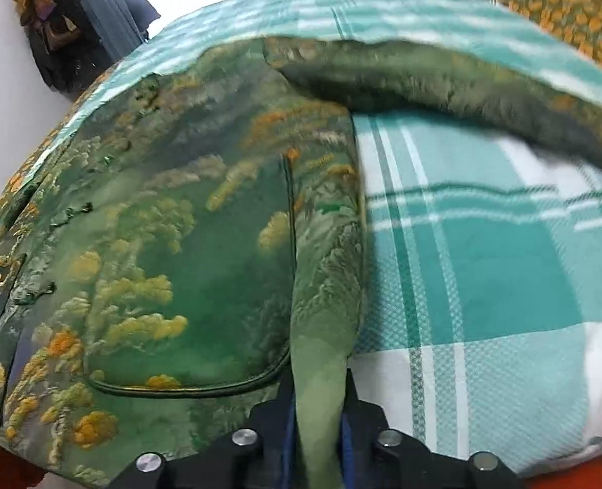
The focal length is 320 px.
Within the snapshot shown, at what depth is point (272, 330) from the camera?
5.29 inches

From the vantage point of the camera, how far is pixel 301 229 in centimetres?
15.4

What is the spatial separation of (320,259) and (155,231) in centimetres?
12.7

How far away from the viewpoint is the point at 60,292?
18.9 cm

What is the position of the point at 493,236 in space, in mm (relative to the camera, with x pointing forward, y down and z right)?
(156, -8, 110)

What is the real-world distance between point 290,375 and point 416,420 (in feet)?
0.201

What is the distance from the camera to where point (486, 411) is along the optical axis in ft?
0.345

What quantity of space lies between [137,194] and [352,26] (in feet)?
1.533

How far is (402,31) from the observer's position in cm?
40.8

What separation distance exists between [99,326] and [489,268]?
22.7 centimetres

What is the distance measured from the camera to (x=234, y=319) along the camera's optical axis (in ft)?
0.469

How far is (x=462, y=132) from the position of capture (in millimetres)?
215

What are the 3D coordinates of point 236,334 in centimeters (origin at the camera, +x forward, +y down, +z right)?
(13.8, 4.1, -3.0)

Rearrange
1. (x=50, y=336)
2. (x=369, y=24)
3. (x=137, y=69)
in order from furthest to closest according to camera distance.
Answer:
(x=137, y=69) > (x=369, y=24) > (x=50, y=336)

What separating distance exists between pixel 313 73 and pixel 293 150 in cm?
11.4

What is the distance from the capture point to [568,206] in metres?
0.156

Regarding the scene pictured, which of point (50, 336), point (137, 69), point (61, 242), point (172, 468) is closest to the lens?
point (172, 468)

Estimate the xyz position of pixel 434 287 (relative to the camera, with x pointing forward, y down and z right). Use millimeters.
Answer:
(146, 20, 67)

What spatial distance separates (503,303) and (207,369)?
0.486 ft

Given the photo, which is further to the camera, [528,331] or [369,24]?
[369,24]

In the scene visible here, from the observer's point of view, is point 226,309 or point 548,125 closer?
point 226,309

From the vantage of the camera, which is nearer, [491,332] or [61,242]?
[491,332]

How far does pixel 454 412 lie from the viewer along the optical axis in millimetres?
109
